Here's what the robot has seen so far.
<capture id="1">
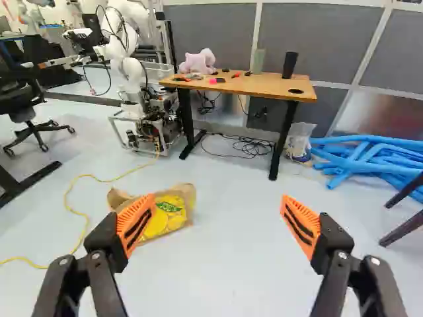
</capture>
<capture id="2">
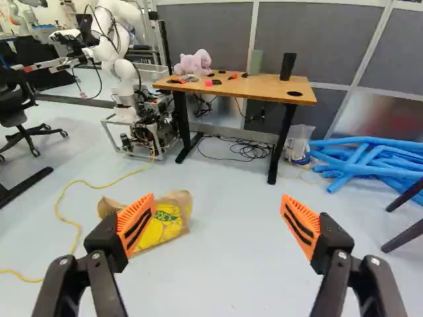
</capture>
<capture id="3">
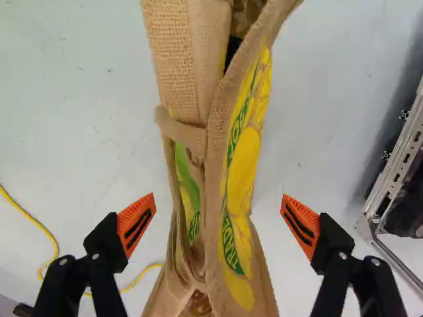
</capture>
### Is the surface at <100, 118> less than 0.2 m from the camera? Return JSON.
{"estimate": false}

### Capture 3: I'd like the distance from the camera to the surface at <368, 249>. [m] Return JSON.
{"estimate_m": 0.58}

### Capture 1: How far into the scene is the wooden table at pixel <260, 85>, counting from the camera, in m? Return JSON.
{"estimate_m": 1.07}

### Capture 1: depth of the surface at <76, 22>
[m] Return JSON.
{"estimate_m": 4.90}

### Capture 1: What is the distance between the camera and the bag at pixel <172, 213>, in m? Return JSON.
{"estimate_m": 0.94}

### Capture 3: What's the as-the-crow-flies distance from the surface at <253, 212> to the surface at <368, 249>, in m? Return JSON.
{"estimate_m": 0.50}

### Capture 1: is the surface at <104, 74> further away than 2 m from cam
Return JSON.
{"estimate": true}

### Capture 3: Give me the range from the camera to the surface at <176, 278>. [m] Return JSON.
{"estimate_m": 0.17}

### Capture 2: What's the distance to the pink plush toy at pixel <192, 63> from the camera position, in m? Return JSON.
{"estimate_m": 1.17}

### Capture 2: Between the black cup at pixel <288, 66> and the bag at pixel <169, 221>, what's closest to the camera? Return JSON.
{"estimate": "bag"}

